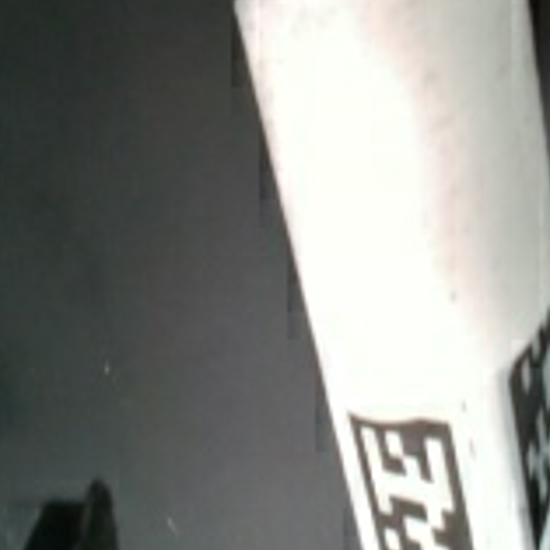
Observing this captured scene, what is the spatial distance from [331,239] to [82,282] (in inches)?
2.89

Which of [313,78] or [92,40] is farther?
[92,40]

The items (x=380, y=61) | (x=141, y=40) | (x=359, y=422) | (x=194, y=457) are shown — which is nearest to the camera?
(x=380, y=61)

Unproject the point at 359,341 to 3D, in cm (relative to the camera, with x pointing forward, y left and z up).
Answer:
(8.4, -1.3, -0.6)

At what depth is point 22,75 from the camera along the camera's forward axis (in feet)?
0.402

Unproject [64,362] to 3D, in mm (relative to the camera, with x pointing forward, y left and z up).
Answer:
(138, 50, -12)

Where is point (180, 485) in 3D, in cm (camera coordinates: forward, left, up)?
(14.2, 2.4, -3.0)

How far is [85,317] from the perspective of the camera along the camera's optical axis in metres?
0.134

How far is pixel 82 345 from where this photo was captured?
0.136 m

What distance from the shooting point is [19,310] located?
13.6 centimetres

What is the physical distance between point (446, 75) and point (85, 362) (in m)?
0.099

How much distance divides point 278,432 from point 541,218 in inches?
2.85

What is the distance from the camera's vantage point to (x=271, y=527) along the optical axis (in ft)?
0.465

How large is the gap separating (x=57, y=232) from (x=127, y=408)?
28mm

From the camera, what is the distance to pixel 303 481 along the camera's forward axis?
0.137 m

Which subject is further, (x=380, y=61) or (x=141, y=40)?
(x=141, y=40)

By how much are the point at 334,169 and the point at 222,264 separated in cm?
5.4

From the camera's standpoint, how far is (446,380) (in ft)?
0.261

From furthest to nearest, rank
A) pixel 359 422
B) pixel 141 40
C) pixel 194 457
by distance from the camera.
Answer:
pixel 194 457 → pixel 141 40 → pixel 359 422

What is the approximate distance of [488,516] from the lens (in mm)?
86

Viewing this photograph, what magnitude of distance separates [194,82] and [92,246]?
3.3cm

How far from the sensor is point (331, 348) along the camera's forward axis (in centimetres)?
9.0

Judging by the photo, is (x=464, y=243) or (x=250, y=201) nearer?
(x=464, y=243)
